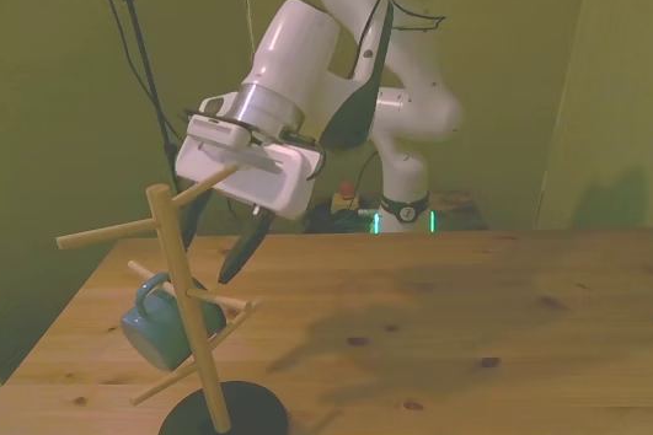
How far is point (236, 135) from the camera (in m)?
0.565
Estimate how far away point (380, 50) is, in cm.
68.9
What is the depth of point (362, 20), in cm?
70.6
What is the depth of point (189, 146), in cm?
61.7
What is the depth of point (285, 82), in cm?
55.7
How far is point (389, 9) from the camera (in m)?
0.706
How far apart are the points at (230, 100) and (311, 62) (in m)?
0.106
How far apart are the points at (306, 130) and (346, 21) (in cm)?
20.9
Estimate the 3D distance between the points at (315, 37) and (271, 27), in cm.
5.4
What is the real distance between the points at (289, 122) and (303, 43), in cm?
8.9
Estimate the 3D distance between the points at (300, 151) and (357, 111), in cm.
15.1
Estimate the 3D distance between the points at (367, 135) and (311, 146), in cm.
15.1
